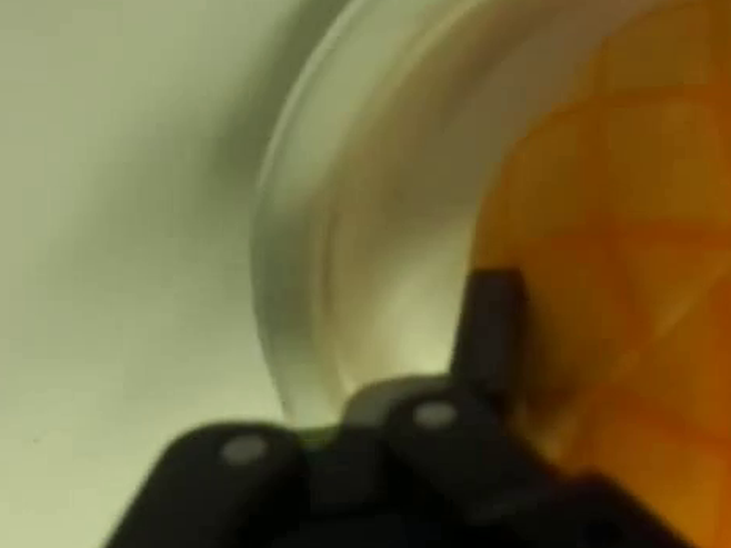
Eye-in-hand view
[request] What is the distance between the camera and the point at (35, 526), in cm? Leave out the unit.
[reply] 29.1
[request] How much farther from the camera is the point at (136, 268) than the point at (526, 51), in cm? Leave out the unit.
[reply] 4.2
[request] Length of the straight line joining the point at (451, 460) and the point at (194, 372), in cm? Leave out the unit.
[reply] 15.6
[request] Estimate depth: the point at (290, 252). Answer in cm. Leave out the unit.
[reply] 22.8
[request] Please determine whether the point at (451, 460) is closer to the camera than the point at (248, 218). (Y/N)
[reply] Y
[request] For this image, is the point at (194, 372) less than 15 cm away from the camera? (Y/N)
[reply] N
